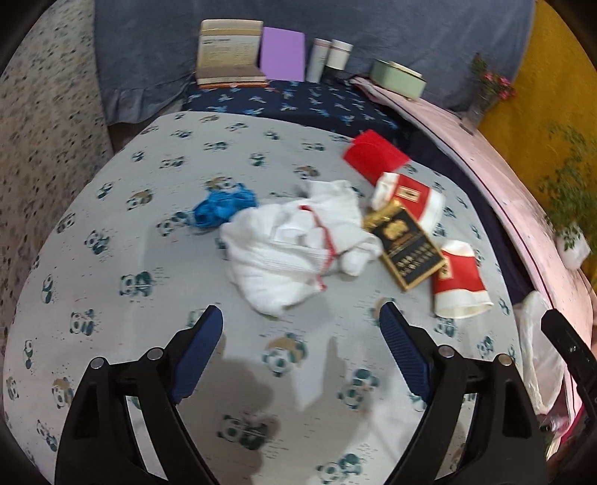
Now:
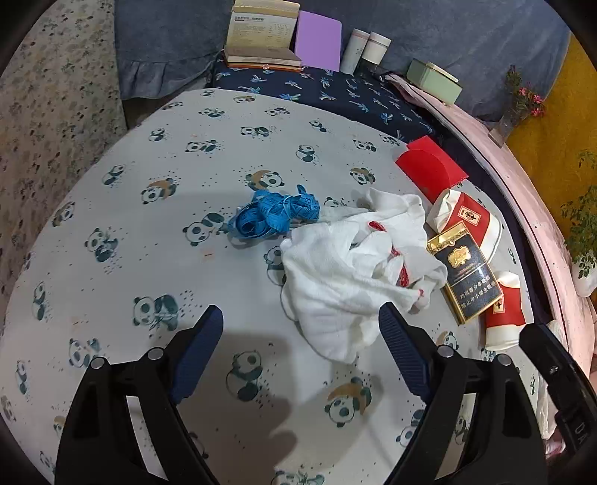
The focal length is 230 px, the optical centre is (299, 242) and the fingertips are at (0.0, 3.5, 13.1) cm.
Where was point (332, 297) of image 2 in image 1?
[257, 260]
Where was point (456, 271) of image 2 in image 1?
[393, 243]
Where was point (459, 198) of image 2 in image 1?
[397, 179]
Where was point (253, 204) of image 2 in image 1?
[205, 201]
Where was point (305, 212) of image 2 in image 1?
[243, 202]
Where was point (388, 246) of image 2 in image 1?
[311, 221]
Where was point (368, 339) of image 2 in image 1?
[295, 296]
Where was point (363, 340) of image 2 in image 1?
[291, 297]
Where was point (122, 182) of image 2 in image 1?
[111, 196]
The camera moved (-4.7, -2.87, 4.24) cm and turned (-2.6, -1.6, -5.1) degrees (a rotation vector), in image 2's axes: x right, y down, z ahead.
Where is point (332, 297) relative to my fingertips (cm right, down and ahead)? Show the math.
Match in image 1: (257, 260)
Lens distortion: small
Corrected for the turn = (257, 260) rotated by (2.6, 1.6, 5.1) degrees = (263, 246)
Parallax in x = 263 - 332 = -69 px
Pixels from centre = 263 - 299 = -36 px
Depth = (focal length × move right - pixels from centre × move ahead) / parallax = (230 × (-4.7) - (-36) × 4.24) / (-69) = (-1081 - (-152.64)) / (-69) = -928.36 / (-69) = 13.5 cm
Right of the camera = (x - centre x) × depth / focal length = (332 - 299) × 13.5 / 230 = 1.9 cm
Down from the camera = (y - centre y) × depth / focal length = (297 - 242) × 13.5 / 230 = 3.2 cm
From the fingertips = (right, down, depth) - fingertips = (1.9, 3.2, 13.5) - (0.0, 3.5, 13.1) = (1.9, -0.3, 0.4) cm
Between the fingers? maybe
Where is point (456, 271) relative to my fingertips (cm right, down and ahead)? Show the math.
Match in image 1: (393, 243)
Lens distortion: too large to triangulate
Depth by eye ≈ 18.2 cm
Right of the camera ≈ 15.0 cm
Down from the camera ≈ 2.8 cm
From the fingertips = (right, down, depth) - fingertips = (15.0, 2.8, 18.2) - (0.0, 3.5, 13.1) = (15.0, -0.7, 5.1) cm
Between the fingers? no
